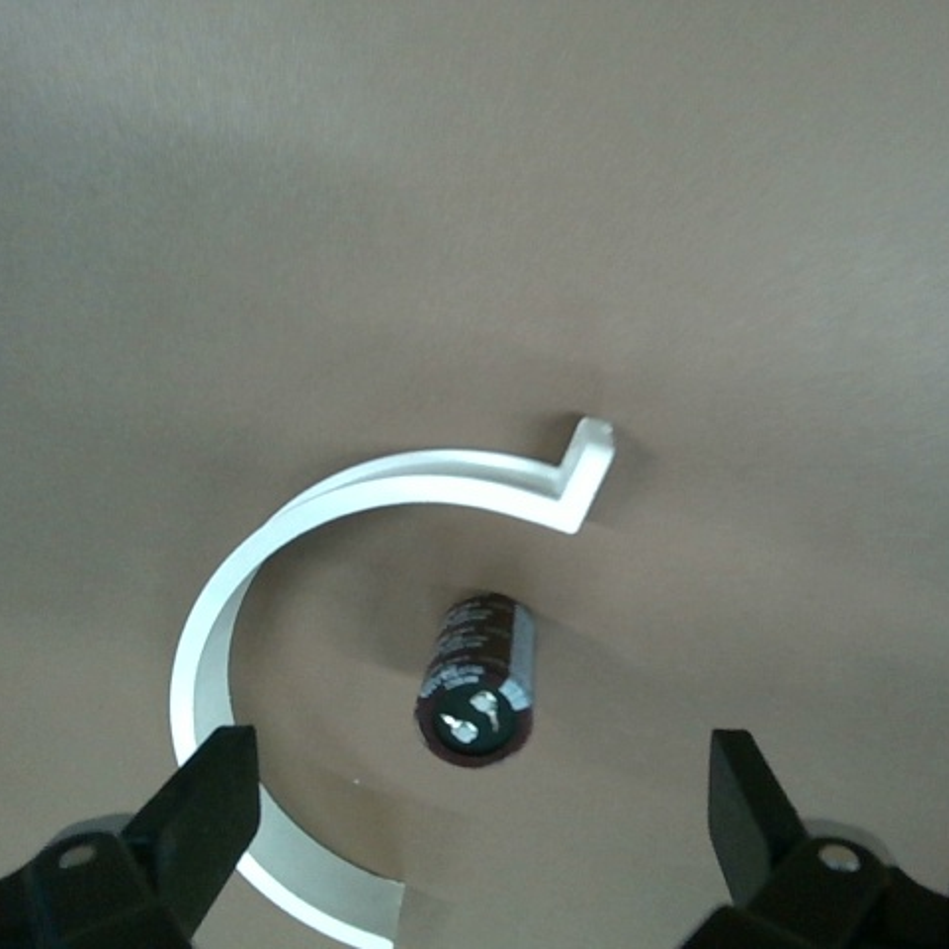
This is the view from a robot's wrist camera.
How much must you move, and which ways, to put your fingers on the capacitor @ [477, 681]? left: 0.3 centimetres, up: 1.3 centimetres, forward: 2.2 centimetres
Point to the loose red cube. not in frame
